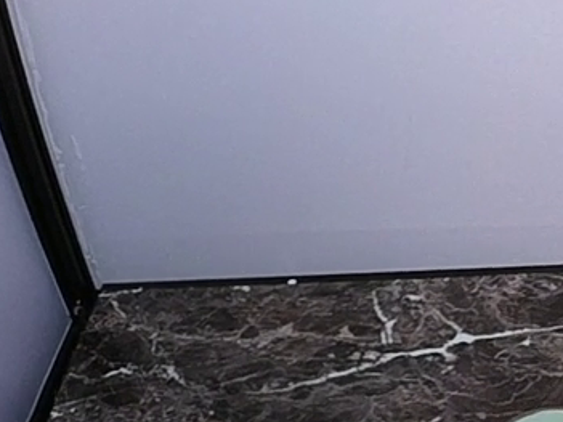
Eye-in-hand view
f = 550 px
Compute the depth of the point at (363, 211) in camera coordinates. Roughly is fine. 53 centimetres
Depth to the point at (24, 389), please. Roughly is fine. 45 centimetres
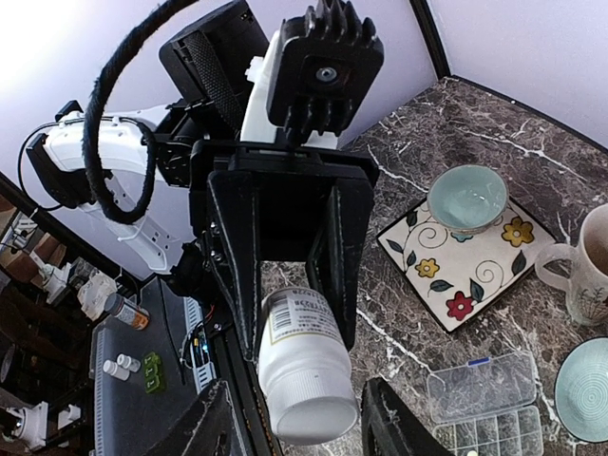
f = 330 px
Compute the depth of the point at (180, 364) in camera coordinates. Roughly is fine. 58 centimetres
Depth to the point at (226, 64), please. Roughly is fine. 18 centimetres
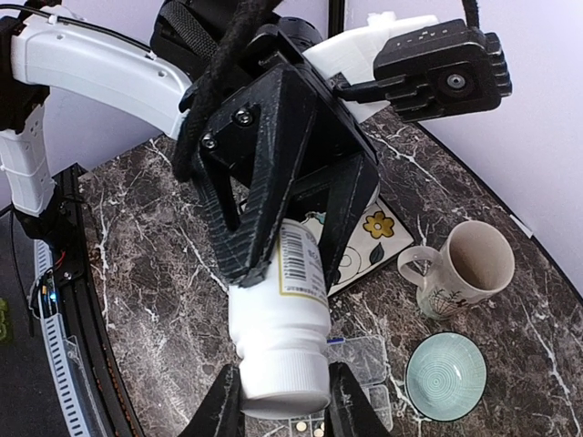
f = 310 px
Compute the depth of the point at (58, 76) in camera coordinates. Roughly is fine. 19 centimetres
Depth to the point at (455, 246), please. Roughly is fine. 34 centimetres
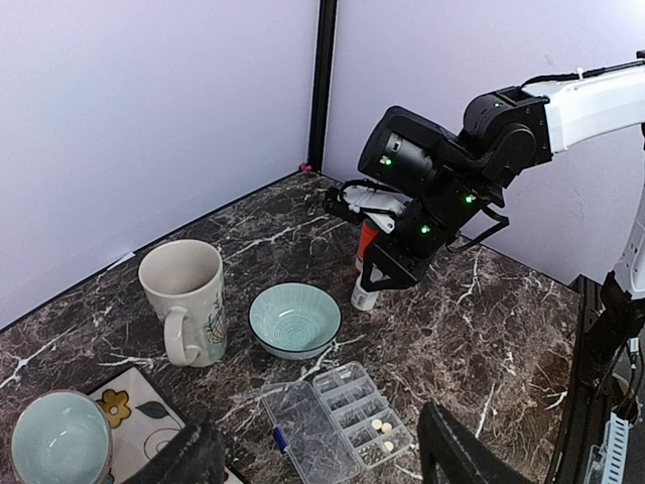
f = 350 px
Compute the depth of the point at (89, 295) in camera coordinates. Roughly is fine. 47 centimetres
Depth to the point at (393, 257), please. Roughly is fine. 35 centimetres
